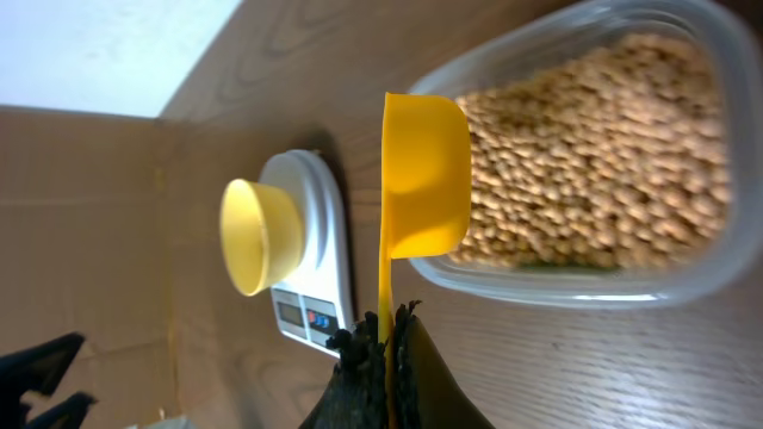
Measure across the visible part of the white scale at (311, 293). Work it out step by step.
Real size ~ 21.7 cm
Edge pixels: (296, 151), (317, 349)
Size in pixels = sqrt((317 - 296)**2 + (349 - 151)**2) = 199 px
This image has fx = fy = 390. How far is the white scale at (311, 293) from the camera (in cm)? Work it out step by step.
Depth = focal length * real size / size in pixels = 390 * 21.7 / 199 = 42.5 cm
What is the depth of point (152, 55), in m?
0.712
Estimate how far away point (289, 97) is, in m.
0.475
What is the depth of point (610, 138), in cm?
16.3
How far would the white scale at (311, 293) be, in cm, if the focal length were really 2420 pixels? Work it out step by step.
Depth = focal length * real size / size in pixels = 2420 * 21.7 / 199 = 263.9 cm
